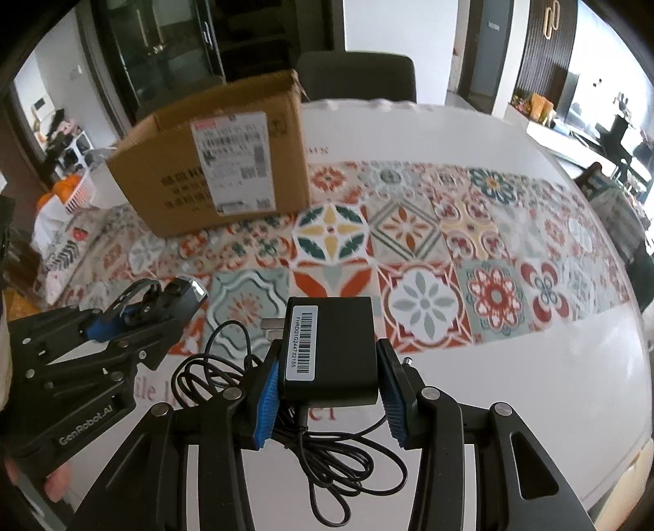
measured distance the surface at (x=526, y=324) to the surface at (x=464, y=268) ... 10.3 cm.
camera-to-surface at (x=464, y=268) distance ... 26.0 cm.
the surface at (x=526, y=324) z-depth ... 22.1 cm.
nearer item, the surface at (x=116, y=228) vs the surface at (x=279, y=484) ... The surface at (x=279, y=484).
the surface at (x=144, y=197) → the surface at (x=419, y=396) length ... 33.4 cm.
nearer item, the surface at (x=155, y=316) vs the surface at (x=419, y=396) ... The surface at (x=419, y=396).
